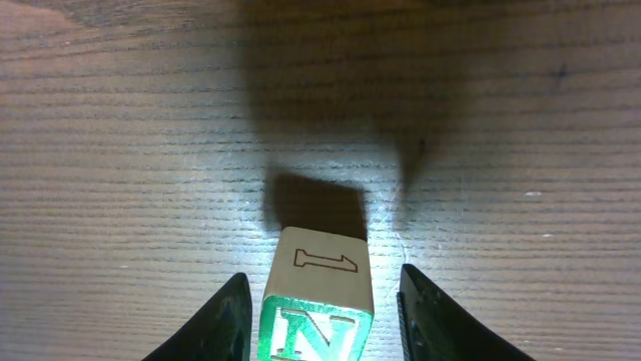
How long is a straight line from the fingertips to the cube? 0.9 centimetres
